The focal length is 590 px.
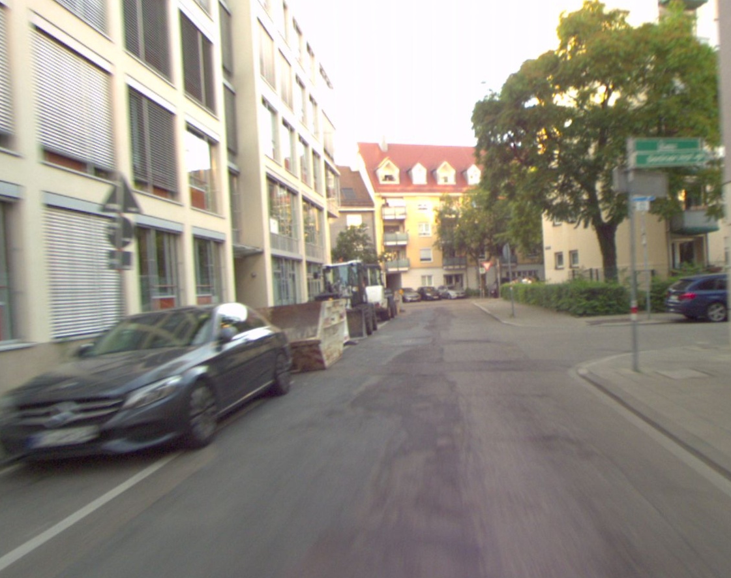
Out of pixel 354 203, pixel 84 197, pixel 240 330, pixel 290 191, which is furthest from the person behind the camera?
pixel 354 203

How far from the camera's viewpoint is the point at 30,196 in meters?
11.1

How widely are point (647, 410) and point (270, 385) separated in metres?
4.84

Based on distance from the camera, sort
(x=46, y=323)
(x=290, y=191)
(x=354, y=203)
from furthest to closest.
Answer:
(x=354, y=203), (x=290, y=191), (x=46, y=323)

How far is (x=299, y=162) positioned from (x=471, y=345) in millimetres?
19341

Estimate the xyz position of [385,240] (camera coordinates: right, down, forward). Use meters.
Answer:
(2.73, -5.20, 64.87)

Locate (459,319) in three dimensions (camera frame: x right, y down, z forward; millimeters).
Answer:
(3894, 1215, 23332)

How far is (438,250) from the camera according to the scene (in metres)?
65.7

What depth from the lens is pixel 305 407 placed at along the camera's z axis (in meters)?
8.25

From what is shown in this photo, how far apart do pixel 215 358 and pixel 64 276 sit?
254 inches

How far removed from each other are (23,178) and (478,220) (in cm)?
5009

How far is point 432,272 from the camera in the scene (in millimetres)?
65431

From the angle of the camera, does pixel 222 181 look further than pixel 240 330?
Yes

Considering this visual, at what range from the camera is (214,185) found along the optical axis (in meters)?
20.0

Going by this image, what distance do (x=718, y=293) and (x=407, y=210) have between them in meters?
49.5

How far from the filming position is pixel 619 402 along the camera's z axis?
6.88 m

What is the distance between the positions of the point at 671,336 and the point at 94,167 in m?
13.3

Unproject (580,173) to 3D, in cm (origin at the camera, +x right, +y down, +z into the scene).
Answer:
(880, -463, 2301)

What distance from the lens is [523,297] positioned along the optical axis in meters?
35.5

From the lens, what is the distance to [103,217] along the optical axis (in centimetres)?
1170

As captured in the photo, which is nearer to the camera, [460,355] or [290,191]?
[460,355]

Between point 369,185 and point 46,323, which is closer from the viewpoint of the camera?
point 46,323

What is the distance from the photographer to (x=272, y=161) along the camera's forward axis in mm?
25676
